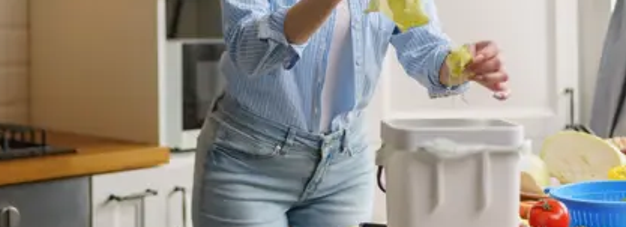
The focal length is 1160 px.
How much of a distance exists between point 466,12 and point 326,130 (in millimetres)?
1324

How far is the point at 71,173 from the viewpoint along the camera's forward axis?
2473 millimetres

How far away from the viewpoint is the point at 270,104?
196 centimetres

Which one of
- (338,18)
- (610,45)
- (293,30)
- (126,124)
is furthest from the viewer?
(610,45)

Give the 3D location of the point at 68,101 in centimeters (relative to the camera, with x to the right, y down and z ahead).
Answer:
(-64, -3, 299)

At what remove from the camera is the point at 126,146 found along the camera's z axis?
2668mm

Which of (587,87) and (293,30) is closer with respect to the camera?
(293,30)

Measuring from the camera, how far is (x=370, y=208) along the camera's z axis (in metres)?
2.16

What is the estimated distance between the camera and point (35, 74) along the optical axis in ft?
10.1

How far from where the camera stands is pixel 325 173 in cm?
200

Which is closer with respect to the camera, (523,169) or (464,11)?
(523,169)

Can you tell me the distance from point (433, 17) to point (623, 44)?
141 centimetres

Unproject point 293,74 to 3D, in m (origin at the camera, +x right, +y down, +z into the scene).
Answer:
(-0.03, -0.07, 1.95)

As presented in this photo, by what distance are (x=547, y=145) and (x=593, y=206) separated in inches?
24.4

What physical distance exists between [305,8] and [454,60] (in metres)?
0.25

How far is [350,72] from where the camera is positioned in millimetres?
2002

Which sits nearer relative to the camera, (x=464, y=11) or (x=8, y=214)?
(x=8, y=214)

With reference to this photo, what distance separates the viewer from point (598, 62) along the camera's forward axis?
141 inches

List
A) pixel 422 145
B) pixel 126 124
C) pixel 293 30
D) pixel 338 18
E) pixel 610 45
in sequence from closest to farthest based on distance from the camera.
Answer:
pixel 422 145 → pixel 293 30 → pixel 338 18 → pixel 126 124 → pixel 610 45

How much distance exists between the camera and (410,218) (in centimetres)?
132

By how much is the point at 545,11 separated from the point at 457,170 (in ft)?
7.03

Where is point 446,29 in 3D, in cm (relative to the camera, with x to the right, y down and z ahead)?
(37, -23, 322)

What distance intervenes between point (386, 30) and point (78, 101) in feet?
3.88
